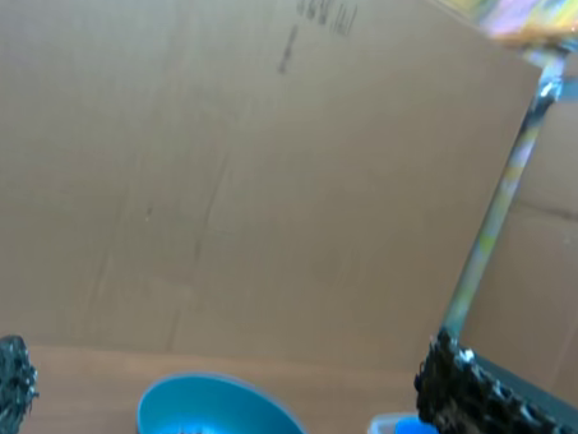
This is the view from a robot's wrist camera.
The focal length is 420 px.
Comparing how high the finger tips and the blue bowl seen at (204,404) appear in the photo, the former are higher.
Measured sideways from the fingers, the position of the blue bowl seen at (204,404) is 3 centimetres left.
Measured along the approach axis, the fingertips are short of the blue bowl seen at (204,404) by 24 centimetres.
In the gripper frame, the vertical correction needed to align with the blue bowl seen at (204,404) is 31 centimetres down.
